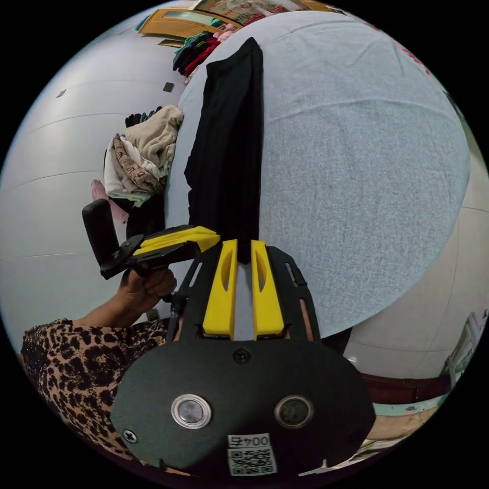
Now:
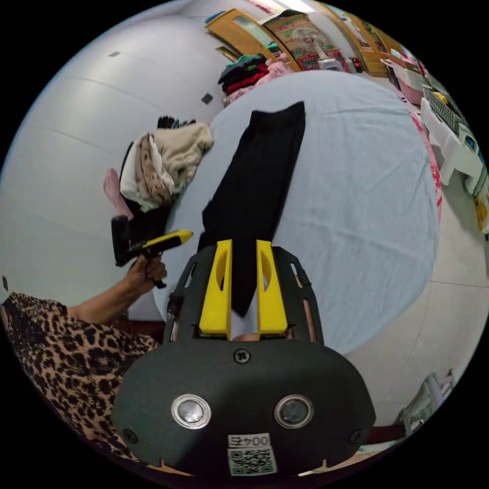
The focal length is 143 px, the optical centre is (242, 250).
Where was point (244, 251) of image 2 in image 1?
[233, 181]
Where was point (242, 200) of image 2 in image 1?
[218, 135]
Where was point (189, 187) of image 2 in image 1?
[172, 164]
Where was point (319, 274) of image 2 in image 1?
[340, 158]
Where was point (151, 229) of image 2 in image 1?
[149, 220]
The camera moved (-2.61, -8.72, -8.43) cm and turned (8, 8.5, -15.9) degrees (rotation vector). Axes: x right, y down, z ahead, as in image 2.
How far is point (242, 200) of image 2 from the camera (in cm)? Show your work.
Same point in image 1: (218, 135)
Lens distortion: too large to triangulate
Depth by eye ≈ 34.8 cm
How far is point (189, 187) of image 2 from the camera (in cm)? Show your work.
Same point in image 1: (172, 164)
Lens distortion: too large to triangulate
Depth by eye ≈ 63.4 cm
